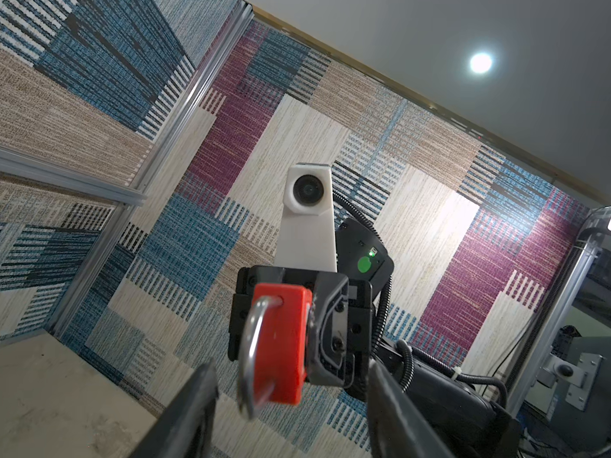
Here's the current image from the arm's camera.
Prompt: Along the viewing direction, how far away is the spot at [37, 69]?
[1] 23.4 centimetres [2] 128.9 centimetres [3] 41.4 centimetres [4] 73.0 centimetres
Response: 3

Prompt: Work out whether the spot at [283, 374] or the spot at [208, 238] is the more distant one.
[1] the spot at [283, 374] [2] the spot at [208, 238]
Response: 2

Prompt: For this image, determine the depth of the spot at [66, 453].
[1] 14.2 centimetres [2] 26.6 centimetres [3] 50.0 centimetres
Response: 3

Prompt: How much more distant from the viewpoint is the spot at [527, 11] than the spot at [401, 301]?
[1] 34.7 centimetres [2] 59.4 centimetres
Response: 1

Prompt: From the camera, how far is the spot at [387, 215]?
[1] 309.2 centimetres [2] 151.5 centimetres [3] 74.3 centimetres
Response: 3

